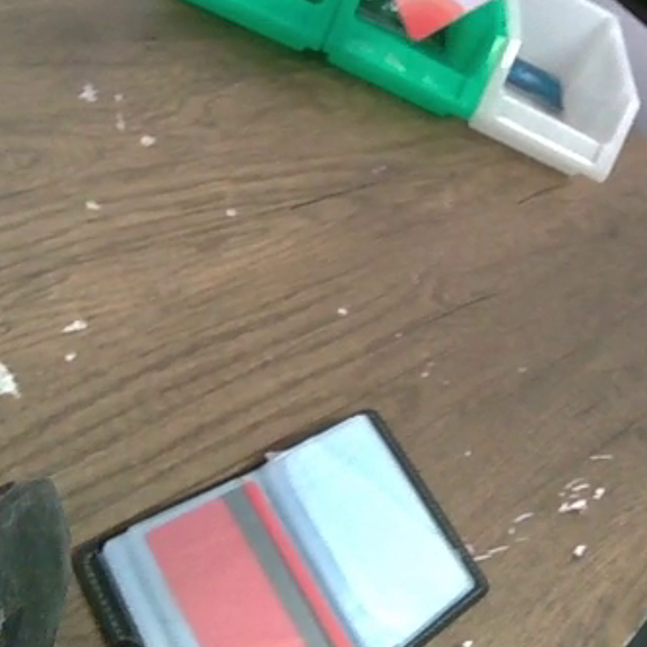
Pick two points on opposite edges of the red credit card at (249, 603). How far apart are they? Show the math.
Real size ≈ 5.2 cm
Edges: (194, 633), (310, 571)
Size in pixels = √((310 - 194)² + (633 - 571)²) = 132 px
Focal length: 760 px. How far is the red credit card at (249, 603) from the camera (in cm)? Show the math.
Distance from the camera = focal length × real size / size in pixels = 760 × 5.2 / 132 = 29.9 cm
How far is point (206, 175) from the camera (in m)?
0.446
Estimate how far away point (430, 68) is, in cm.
55.5
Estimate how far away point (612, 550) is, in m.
0.413
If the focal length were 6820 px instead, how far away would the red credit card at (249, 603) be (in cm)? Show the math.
Distance from the camera = focal length × real size / size in pixels = 6820 × 5.2 / 132 = 268.7 cm
